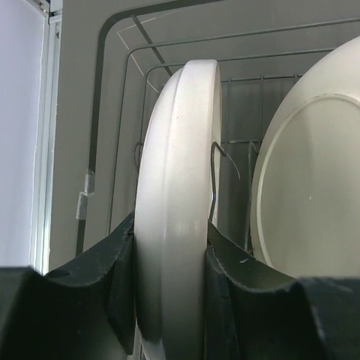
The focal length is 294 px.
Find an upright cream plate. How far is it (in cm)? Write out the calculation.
Location: (180, 150)
Edge pixels: (135, 206), (210, 212)
Span in the image = sqrt((210 - 135)^2 + (212 - 206)^2) = 75 px
Physical span: about 2.7 cm
Depth = focal length * physical span / span in the image = 294 * 2.7 / 75 = 10.6 cm
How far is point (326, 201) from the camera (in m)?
0.160
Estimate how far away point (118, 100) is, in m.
0.355
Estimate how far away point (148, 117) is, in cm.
33.8
